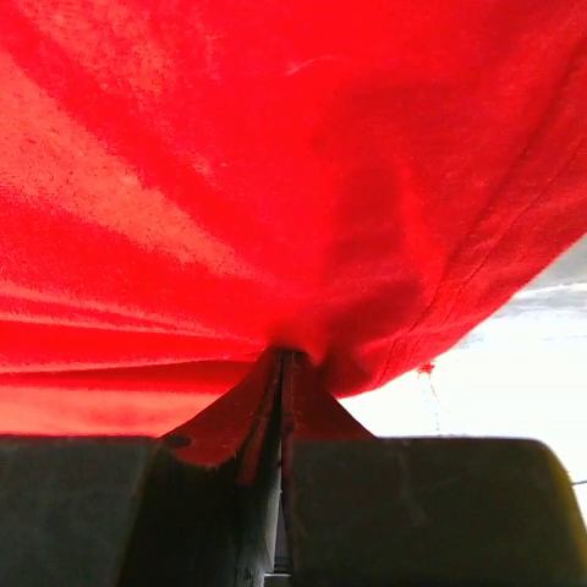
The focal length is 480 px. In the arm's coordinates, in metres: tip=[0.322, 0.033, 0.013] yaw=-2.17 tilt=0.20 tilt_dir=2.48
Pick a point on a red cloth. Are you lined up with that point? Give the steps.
Red cloth: pixel (155, 190)
Where the gripper would land: (286, 350)
Gap right in the picture ≈ -0.021 m
Gap up in the picture ≈ 0.074 m
Picture right, in the arm's axes = (cos(yaw), sin(yaw)) = (cos(-2.17), sin(-2.17)) = (-0.564, -0.826)
Picture up, in the arm's axes = (-sin(yaw), cos(yaw)) = (0.826, -0.564)
Move = gap right * picture right + gap up * picture up = -0.021 * (-0.564, -0.826) + 0.074 * (0.826, -0.564) = (0.073, -0.024) m
New position = tip + move = (0.322, 0.033) + (0.073, -0.024) = (0.395, 0.009) m
Length of the move = sqrt(0.073^2 + (-0.024)^2) = 0.077 m
Lined up (within 0.02 m)? 0.077 >= 0.02, so no
